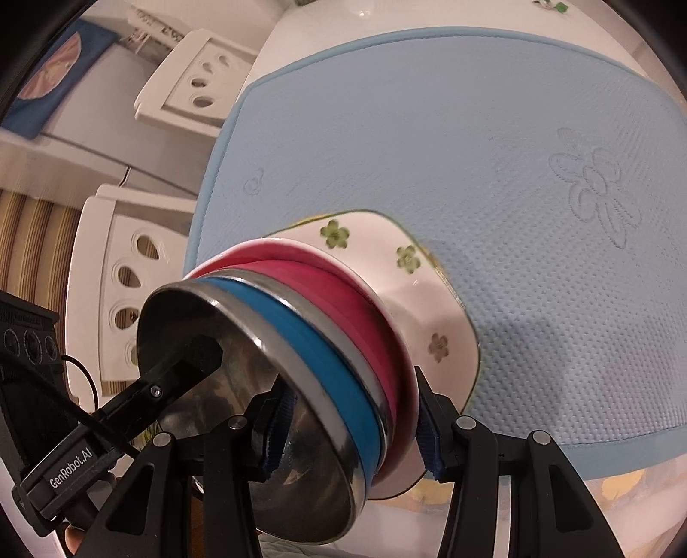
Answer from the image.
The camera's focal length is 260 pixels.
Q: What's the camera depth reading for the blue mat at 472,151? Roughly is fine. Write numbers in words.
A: One hundred seventy-three millimetres
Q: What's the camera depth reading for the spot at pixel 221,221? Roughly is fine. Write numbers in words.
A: Two hundred eighty-four millimetres
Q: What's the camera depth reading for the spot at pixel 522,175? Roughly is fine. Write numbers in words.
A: One hundred fifty-five millimetres
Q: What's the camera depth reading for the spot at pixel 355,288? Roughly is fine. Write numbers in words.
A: Ninety-five millimetres
